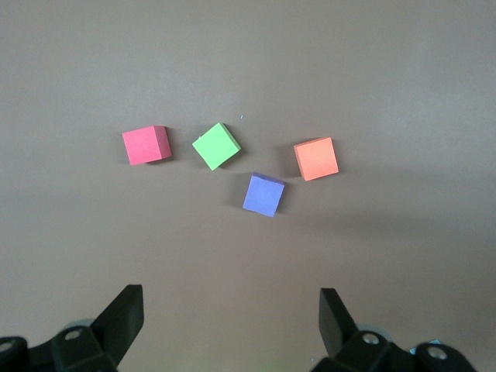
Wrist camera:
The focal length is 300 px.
(1) Suppose a robot must pull the pink block at column 147, row 143, not push it, so it ends up further off-centre in the image. Which side of the pink block at column 147, row 143 should the gripper hold, right or left?
Solution: Left
(2) If the green block at column 215, row 146 and the orange block at column 315, row 156 exchange spots in this image, where does the orange block at column 315, row 156 sit relative to the green block at column 215, row 146, right or left?
Solution: Left
(3) When laying out callouts, which side of the orange block at column 315, row 156, right or left, is farther from the gripper?
Solution: Right
(4) Compared with panning right, does panning the camera left carry more or less chance of the pink block at column 147, row 143 blocking the middle of the view?
Solution: More
